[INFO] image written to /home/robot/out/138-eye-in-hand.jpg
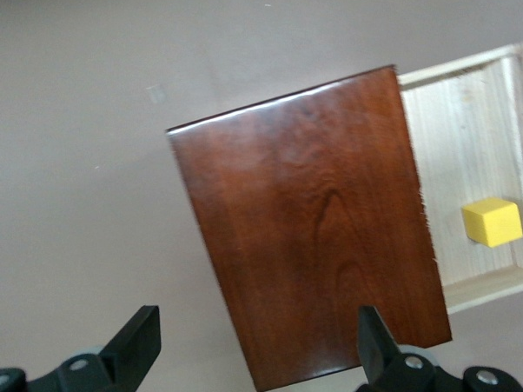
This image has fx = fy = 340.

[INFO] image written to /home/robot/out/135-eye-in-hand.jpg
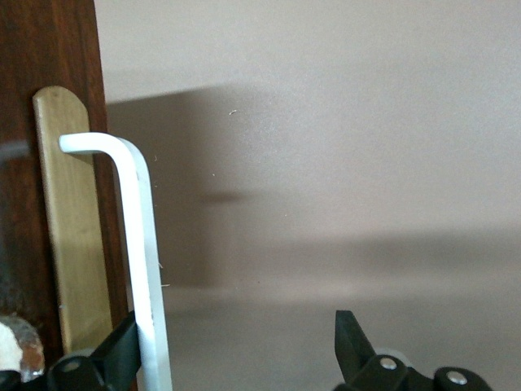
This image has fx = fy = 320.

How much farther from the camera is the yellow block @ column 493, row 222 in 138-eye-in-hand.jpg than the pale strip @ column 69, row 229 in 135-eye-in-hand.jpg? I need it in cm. 31.0 cm.
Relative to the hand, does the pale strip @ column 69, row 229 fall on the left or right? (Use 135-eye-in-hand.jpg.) Left.
